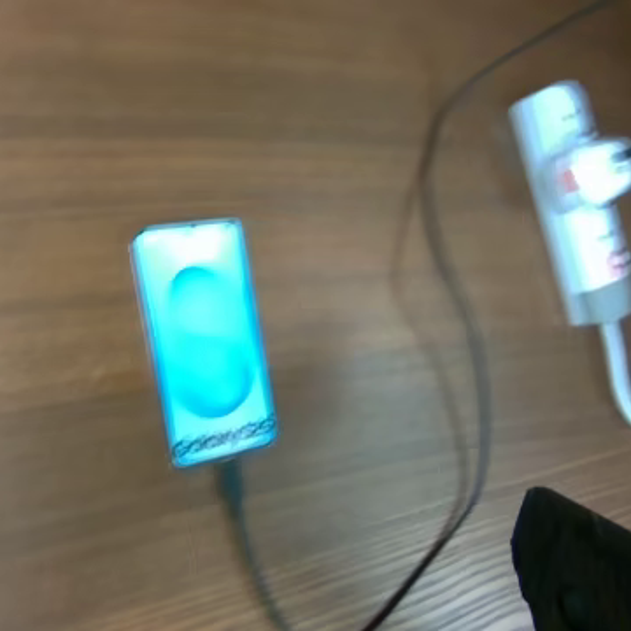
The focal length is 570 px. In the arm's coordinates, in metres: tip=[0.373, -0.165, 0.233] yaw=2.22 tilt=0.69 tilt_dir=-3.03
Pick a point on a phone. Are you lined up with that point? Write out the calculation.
Phone: at (190, 255)
Going straight down, the gripper lands at: (70, 422)
Offset right in the image ≈ 0.065 m
Offset up in the image ≈ 0.102 m
Image right, in the arm's axes = (cos(yaw), sin(yaw)) = (cos(2.22), sin(2.22)) = (-0.605, 0.797)
Image up, in the arm's axes = (-sin(yaw), cos(yaw)) = (-0.797, -0.605)
Move = offset right × image right + offset up × image up = 0.065 × (-0.605, 0.797) + 0.102 × (-0.797, -0.605) = (-0.121, -0.010) m
New position = tip + move = (0.373, -0.165) + (-0.121, -0.010) = (0.252, -0.175) m
Length of the move = √((-0.121)² + (-0.010)²) = 0.121 m
Lined up (within 0.02 m)? 0.121 ≥ 0.02, so no
